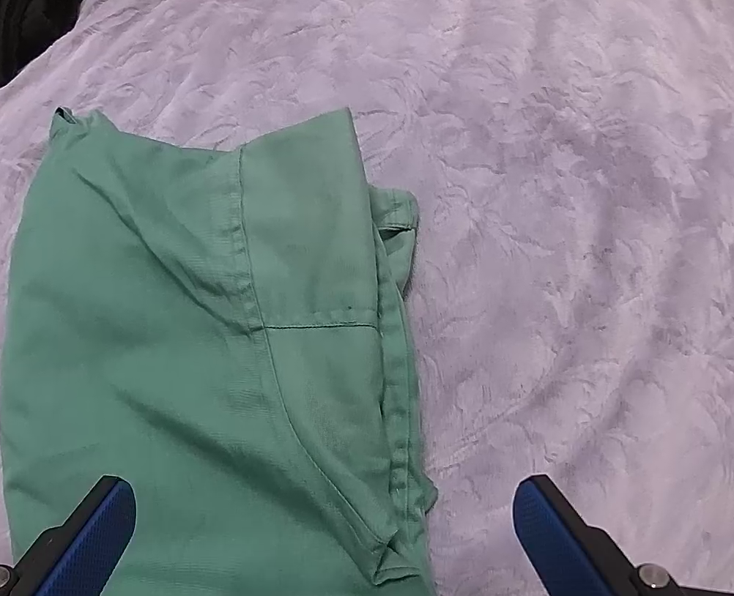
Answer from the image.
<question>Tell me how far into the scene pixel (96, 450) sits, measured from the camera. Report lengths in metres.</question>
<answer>It's about 0.200 m away.</answer>
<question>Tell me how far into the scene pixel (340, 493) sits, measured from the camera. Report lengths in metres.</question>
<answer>It's about 0.188 m away.</answer>
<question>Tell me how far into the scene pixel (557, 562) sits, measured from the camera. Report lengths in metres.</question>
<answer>It's about 0.075 m away.</answer>
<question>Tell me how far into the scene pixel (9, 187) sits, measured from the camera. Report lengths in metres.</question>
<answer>It's about 0.269 m away.</answer>
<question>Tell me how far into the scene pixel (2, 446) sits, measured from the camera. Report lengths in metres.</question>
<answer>It's about 0.198 m away.</answer>
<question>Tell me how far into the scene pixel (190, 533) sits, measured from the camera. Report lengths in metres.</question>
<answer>It's about 0.181 m away.</answer>
